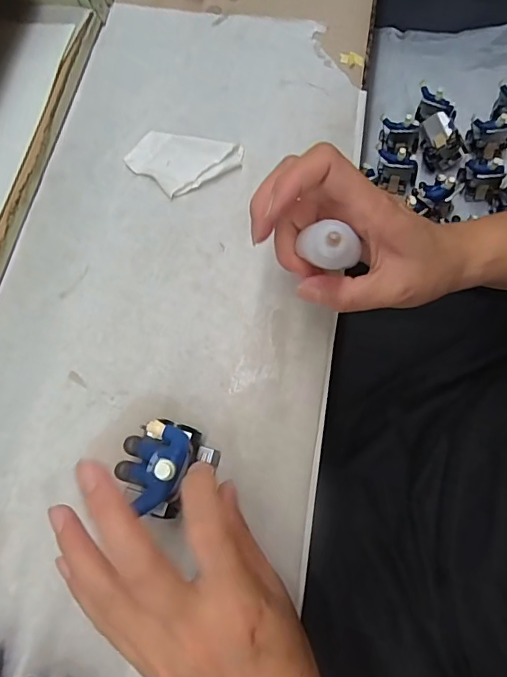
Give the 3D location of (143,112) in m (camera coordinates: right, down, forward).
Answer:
(-0.085, -0.174, 0.353)

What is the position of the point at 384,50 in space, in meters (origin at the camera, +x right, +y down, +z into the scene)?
(0.178, -0.390, 0.609)

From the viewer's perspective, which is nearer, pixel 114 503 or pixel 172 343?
pixel 114 503

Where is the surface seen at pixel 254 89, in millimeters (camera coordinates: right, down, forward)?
(1, -190, 348)

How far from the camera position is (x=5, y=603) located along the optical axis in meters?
0.261

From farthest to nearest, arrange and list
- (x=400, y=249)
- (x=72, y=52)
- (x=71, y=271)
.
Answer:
(x=72, y=52), (x=71, y=271), (x=400, y=249)

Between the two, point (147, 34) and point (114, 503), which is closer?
point (114, 503)

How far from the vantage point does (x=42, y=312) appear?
0.310 m

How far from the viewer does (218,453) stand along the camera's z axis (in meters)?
0.270

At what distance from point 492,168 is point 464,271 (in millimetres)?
351

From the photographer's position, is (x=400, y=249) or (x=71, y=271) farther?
(x=71, y=271)

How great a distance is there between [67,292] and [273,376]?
0.492 ft

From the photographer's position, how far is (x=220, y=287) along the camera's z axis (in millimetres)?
301

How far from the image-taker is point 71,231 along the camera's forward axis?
0.325 metres

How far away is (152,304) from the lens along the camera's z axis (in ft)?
0.990

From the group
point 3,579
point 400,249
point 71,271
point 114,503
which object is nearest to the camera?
point 114,503

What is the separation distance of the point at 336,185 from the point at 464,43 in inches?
22.42

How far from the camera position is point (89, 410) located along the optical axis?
0.287 meters

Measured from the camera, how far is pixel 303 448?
0.270 meters

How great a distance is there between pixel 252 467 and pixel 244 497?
1.6cm

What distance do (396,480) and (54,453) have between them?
23.9cm

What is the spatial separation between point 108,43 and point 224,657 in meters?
0.415

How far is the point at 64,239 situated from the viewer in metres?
0.323
